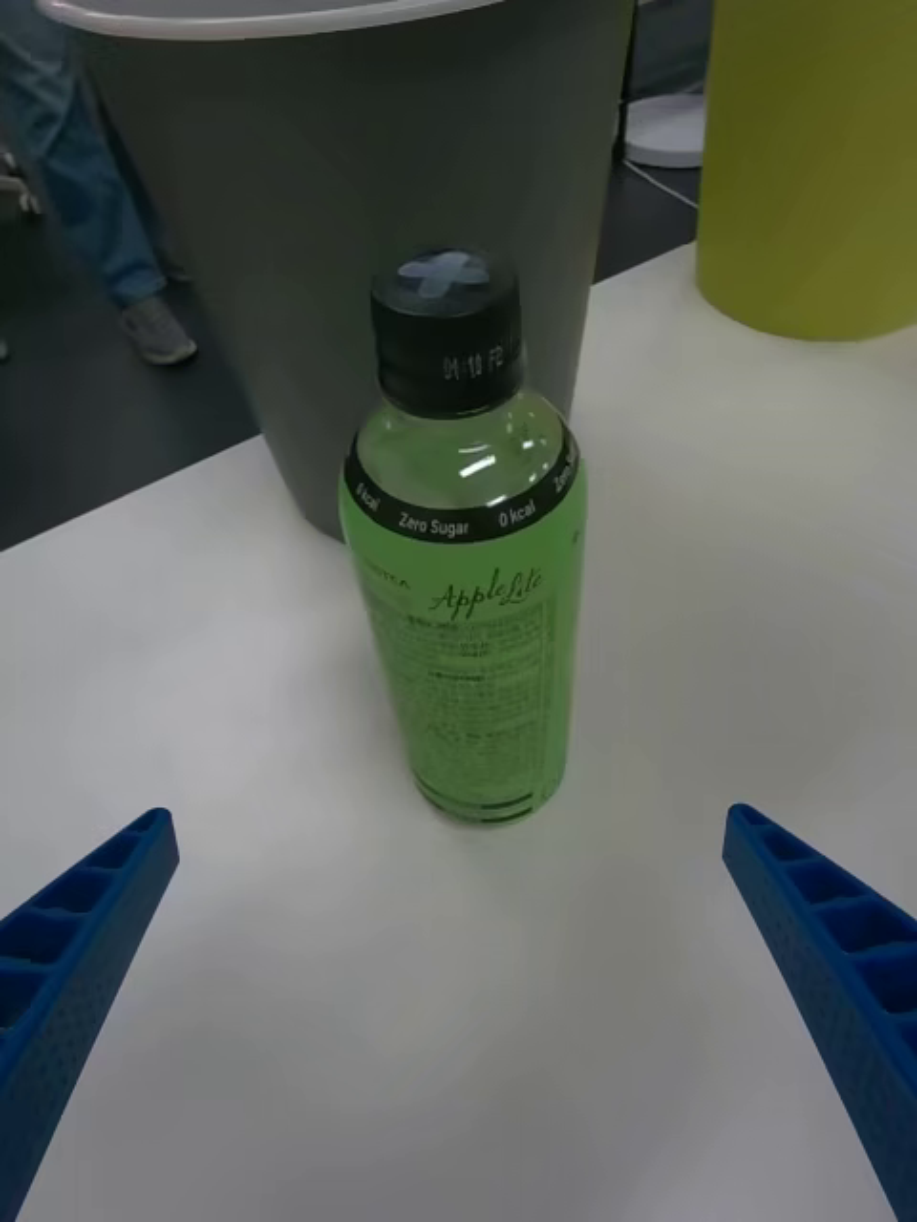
### open gripper how much for the plastic bottle?
About 58 millimeters

### How far away from the viewer does the gray bin at pixel (x=232, y=247) sit?
About 255 millimeters

### ok so the green bin at pixel (x=812, y=170) and the plastic bottle, which one is further away from the camera in this shot
The green bin

